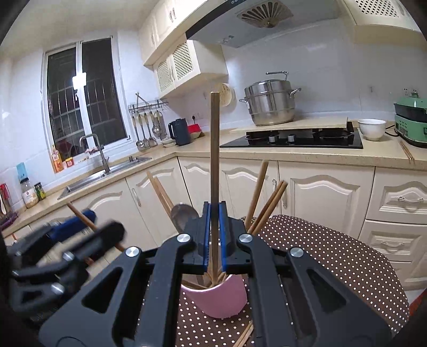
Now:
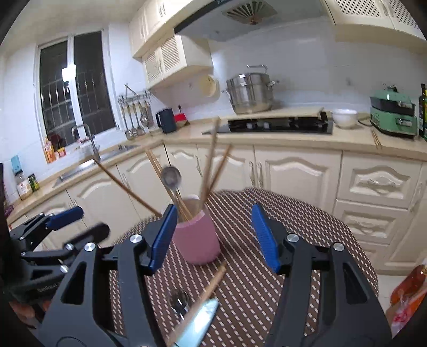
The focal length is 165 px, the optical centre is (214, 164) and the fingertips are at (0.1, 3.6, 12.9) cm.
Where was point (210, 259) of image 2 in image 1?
[235, 313]
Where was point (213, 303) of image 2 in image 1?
out of view
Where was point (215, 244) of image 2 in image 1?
[242, 298]
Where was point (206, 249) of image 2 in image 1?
[230, 305]
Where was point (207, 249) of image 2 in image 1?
[231, 305]
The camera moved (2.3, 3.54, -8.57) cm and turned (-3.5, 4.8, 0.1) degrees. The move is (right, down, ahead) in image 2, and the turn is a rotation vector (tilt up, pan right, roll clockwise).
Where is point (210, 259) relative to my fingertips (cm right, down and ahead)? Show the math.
Same point in image 1: (235, 313)
Lens distortion: too large to triangulate
Depth ~ 27.2 cm
Right of the camera ~ -0.8 cm
Down from the camera ~ 17.7 cm
From the fingertips = (right, down, depth) - fingertips = (-0.8, 17.7, 27.2) - (0.1, 3.6, 12.9) = (-0.9, 14.1, 14.3) cm
Would the fingertips close on that exact spot? no
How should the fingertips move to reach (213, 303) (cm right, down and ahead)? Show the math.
Same point in image 1: out of view, so can't triangulate
Depth ~ 18.2 cm
Right of the camera ~ -0.2 cm
Down from the camera ~ 20.8 cm
From the fingertips = (right, down, depth) - fingertips = (-0.2, 20.8, 18.2) - (0.1, 3.6, 12.9) = (-0.3, 17.2, 5.3) cm
Would the fingertips close on that exact spot? no
